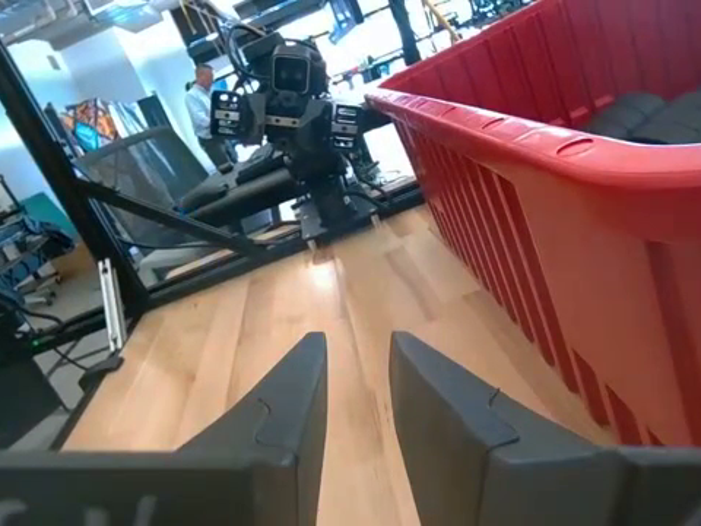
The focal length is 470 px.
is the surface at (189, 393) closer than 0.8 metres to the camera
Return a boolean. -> True
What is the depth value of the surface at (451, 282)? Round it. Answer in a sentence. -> The distance between the lens and the surface at (451, 282) is 0.50 metres.
